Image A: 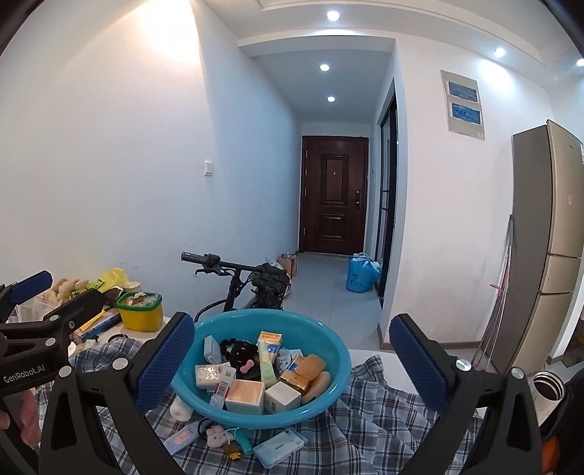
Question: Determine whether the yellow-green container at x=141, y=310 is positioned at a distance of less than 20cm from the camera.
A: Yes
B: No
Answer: B

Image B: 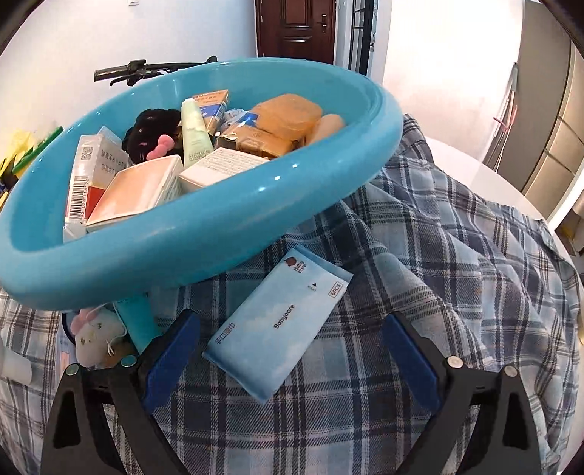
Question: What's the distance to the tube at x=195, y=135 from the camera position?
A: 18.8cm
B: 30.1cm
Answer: A

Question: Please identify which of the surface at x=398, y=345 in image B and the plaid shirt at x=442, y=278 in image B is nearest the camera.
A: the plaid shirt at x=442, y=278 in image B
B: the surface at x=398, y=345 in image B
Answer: B

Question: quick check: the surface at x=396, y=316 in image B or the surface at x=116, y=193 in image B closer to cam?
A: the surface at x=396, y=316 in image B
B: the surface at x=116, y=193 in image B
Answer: A

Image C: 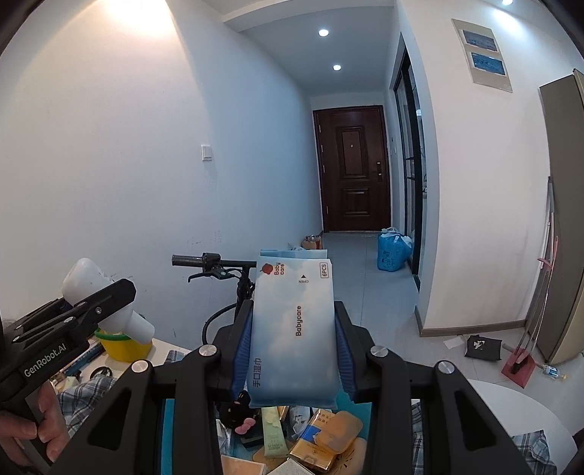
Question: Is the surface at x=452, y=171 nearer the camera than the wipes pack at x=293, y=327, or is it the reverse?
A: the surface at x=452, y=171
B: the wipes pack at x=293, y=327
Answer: B

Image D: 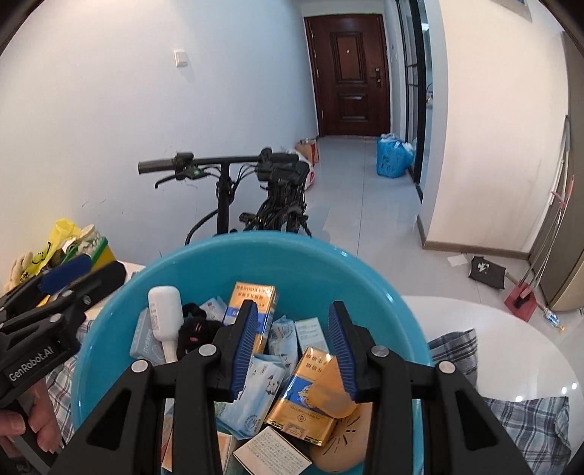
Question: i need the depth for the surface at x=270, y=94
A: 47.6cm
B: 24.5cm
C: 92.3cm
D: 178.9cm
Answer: D

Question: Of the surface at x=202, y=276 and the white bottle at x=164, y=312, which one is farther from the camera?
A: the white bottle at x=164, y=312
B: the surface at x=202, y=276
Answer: B

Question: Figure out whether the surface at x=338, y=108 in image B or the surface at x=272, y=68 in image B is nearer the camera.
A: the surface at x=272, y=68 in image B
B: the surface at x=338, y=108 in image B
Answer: B

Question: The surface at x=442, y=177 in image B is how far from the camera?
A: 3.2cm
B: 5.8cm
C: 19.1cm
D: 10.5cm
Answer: C

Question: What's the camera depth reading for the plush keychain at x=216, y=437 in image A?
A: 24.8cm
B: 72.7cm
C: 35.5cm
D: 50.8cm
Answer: A

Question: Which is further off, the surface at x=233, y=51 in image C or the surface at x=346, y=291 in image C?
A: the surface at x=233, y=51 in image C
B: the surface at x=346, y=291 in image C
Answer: B

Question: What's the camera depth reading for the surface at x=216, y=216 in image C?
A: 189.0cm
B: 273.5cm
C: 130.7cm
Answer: C

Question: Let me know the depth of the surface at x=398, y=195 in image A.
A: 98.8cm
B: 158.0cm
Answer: B

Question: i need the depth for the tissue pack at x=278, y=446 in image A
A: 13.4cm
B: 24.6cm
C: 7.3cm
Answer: B

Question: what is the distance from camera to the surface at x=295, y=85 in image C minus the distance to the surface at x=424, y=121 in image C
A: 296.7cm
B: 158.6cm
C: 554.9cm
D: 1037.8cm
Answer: B

